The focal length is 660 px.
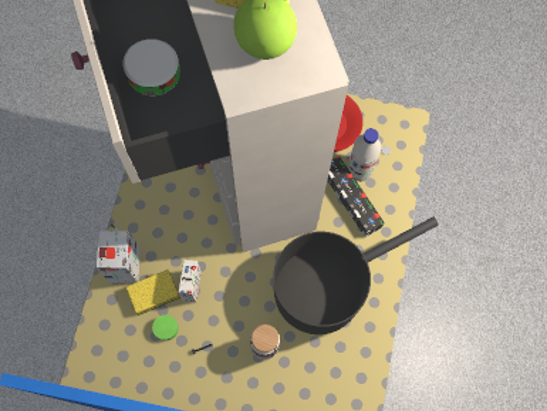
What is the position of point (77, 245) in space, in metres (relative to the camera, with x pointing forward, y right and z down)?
(2.241, -0.654, 0.135)

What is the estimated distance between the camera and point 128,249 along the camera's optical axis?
134.4cm

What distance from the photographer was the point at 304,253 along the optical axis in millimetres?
1466

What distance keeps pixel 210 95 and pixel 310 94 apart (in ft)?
0.74

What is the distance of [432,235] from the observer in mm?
2266

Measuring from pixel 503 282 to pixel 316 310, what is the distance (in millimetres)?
1050

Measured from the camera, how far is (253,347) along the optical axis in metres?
1.31

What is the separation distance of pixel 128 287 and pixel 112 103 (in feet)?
1.89

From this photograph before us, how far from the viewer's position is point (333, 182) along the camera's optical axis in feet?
4.92

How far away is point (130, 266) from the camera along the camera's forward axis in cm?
135.7

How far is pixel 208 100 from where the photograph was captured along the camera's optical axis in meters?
1.07

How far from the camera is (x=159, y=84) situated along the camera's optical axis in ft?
3.41

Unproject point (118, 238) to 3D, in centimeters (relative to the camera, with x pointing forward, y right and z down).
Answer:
(134.2, -31.0, 6.7)

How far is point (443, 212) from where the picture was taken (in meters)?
2.30

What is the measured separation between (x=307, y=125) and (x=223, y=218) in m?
0.56

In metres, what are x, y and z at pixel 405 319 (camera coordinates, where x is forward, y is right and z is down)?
(2.161, 0.440, 0.378)
